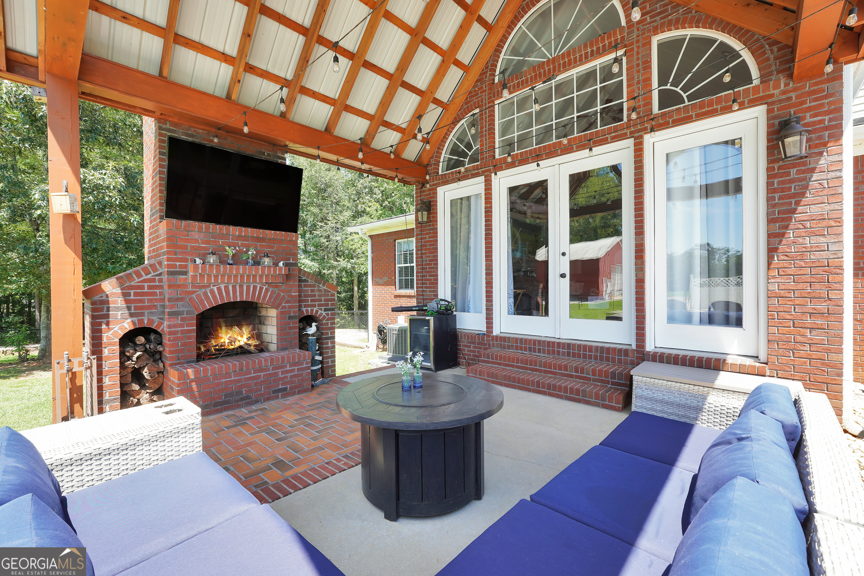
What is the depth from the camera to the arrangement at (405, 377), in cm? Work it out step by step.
Opposite edges: (402, 360), (410, 390)
True span parallel to the image plane ≈ 22.8 cm
Apparent span = sqrt((410 - 402)^2 + (390 - 360)^2) = 31 px
Focal length ≈ 360 px
Depth = focal length * true span / apparent span = 360 * 22.8 / 31 = 264.8 cm
